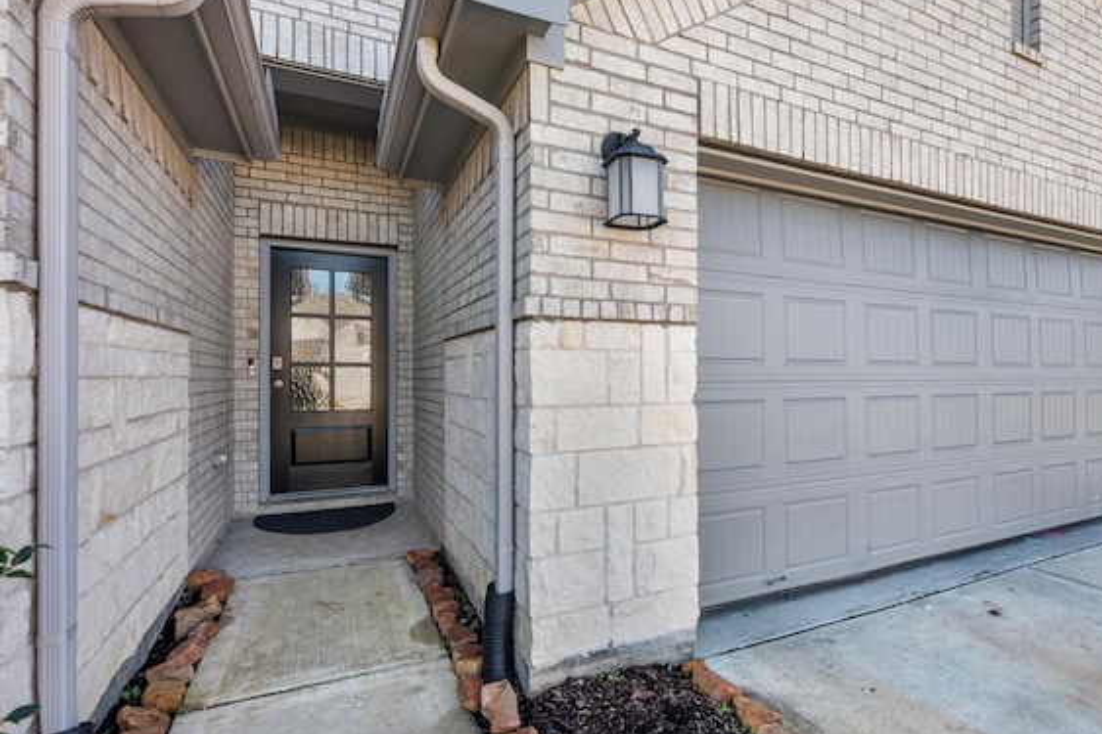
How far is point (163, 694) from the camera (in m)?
2.137
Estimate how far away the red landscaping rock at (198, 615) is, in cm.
275.4
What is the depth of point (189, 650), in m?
2.461
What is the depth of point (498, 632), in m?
2.342
